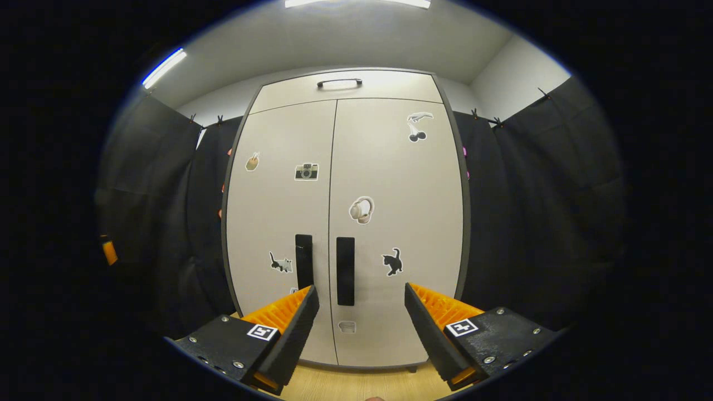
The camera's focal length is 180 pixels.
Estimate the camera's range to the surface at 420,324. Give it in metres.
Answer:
It's roughly 0.093 meters from the lens.
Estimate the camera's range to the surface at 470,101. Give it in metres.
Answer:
It's roughly 1.285 meters from the lens.
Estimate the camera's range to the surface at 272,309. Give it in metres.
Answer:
It's roughly 0.095 meters from the lens.
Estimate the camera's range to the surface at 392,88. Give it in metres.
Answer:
It's roughly 0.355 meters from the lens.
